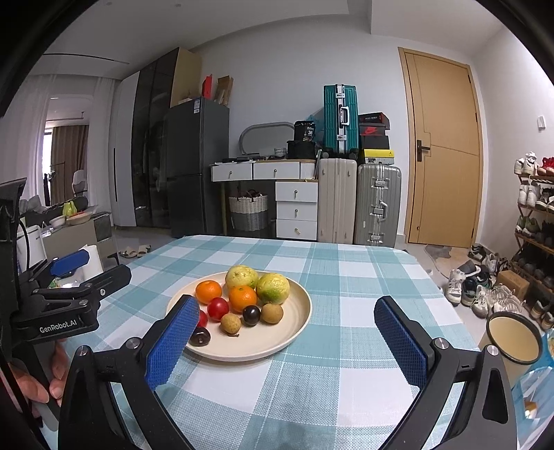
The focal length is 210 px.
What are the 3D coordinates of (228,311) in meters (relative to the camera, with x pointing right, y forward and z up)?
(-0.078, 0.267, -0.096)

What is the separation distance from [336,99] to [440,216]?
1.560 meters

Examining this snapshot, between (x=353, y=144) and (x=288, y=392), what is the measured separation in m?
1.682

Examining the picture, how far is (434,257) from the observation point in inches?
62.36

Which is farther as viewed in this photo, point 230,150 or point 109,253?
point 230,150

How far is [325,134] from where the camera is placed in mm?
1540

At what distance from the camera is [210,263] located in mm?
459

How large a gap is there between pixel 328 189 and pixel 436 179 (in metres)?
1.220

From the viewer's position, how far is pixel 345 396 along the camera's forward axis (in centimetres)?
15.7

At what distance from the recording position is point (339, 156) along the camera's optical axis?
1549 mm

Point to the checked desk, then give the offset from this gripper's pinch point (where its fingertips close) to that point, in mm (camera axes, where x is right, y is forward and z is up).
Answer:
(346, 277), offset (114, 266, -37)

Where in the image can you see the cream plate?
[298,322]

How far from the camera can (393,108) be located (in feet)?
5.325

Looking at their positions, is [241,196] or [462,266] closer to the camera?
[462,266]

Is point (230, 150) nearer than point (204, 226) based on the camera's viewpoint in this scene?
No

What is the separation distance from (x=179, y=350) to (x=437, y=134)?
243.9 cm

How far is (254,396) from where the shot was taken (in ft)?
0.524

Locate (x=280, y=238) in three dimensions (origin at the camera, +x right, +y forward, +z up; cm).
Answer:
(-5.9, 186.6, 1.0)

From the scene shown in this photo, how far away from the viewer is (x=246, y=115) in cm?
202.7
